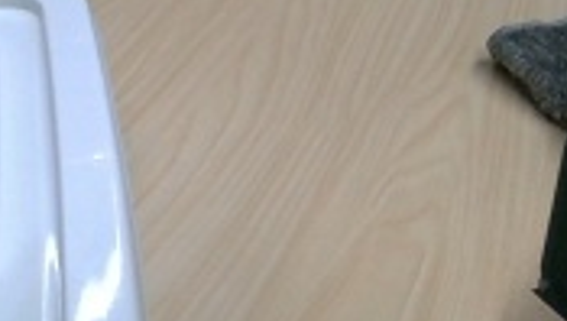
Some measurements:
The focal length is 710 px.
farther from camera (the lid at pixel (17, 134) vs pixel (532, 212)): Pixel (532, 212).
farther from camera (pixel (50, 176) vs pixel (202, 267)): Pixel (202, 267).
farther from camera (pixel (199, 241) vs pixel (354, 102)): Pixel (354, 102).
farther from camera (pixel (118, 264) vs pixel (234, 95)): Pixel (234, 95).
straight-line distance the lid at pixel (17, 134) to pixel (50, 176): 2 centimeters.
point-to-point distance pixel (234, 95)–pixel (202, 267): 13 centimeters.
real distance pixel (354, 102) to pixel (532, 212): 12 centimeters.
